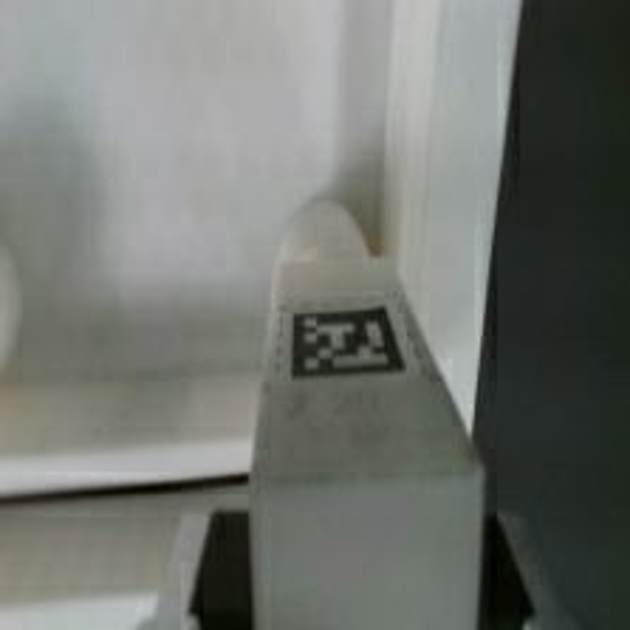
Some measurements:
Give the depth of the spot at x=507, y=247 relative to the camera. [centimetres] 15.8 cm
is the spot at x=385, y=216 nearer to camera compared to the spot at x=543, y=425 yes
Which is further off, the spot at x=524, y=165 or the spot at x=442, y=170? the spot at x=524, y=165
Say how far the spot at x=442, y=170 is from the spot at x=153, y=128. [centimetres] 8.5 cm
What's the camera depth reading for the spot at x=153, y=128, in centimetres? 13.6 cm
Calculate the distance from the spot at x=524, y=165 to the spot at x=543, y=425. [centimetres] 6.3 cm
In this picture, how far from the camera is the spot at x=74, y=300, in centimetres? 14.6 cm
